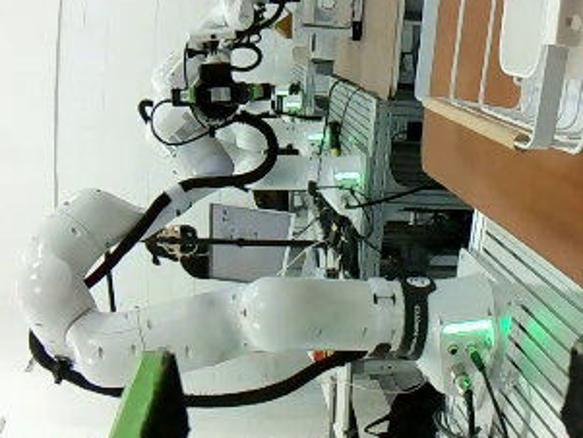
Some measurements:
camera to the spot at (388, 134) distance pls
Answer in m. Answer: Around 2.20 metres.
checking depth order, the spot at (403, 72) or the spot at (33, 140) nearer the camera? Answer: The spot at (403, 72).
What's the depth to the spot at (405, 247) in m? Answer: Around 2.47 metres.
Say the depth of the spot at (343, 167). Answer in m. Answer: Around 2.29 metres.
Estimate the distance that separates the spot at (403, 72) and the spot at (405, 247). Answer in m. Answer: Around 0.67 metres.
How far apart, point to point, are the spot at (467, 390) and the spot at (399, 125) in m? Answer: Around 1.35 metres.
